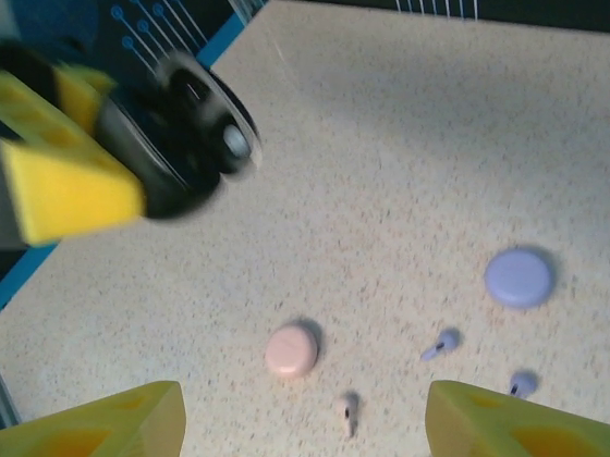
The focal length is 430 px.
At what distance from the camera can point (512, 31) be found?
485 millimetres

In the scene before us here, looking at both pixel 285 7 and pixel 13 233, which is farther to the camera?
pixel 285 7

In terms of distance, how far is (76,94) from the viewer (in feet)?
0.52

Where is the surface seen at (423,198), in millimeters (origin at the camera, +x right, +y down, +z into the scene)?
(116, -29, 423)

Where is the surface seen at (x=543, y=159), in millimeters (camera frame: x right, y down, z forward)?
(218, -63, 394)

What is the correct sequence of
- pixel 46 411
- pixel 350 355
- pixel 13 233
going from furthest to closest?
pixel 46 411 → pixel 350 355 → pixel 13 233

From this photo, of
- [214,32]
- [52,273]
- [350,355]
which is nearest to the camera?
[350,355]

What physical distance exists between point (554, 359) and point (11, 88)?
0.36 metres

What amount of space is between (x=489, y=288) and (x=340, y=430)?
6.60 inches

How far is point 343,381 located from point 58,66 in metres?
0.31

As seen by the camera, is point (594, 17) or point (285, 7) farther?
point (285, 7)

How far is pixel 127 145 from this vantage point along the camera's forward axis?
13.5cm

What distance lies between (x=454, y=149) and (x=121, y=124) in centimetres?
37.1

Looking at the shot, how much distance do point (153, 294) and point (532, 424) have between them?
49.3 cm

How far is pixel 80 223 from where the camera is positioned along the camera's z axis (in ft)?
0.44

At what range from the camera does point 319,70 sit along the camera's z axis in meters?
0.59

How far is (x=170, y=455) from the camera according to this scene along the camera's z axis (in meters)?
0.08

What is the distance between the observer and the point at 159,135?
13.8cm

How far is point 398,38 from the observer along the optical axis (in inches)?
21.87

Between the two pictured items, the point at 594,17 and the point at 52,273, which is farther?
the point at 52,273

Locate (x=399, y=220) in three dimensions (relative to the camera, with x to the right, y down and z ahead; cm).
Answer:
(9.3, -0.8, 42.2)

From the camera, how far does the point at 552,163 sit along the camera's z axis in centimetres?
38.8

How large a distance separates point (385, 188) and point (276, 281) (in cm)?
14.9
